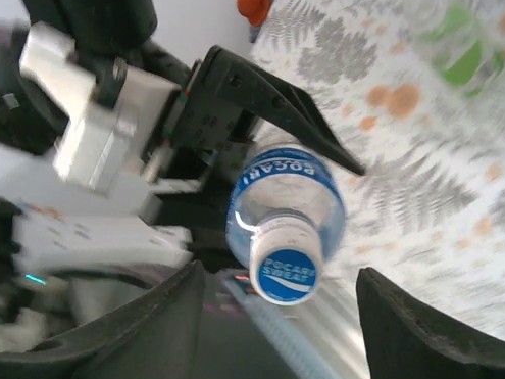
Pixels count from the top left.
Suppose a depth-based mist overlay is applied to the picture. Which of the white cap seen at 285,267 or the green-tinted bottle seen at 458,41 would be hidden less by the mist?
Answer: The white cap
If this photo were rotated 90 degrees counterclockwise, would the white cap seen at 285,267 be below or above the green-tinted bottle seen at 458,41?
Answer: Below
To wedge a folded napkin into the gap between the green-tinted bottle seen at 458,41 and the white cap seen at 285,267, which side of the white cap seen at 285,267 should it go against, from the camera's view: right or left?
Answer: Right
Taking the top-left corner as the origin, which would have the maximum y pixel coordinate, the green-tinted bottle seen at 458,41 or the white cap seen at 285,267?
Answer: The white cap
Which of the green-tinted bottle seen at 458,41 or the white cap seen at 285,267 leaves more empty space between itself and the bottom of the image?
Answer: The green-tinted bottle
